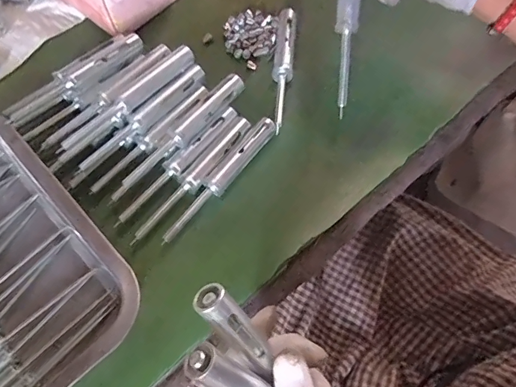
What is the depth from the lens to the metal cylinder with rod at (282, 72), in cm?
39.8
